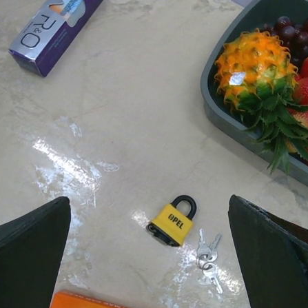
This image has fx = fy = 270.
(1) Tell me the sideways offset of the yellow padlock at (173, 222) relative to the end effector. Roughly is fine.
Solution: 3 centimeters right
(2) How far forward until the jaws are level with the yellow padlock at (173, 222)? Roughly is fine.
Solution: approximately 8 centimeters
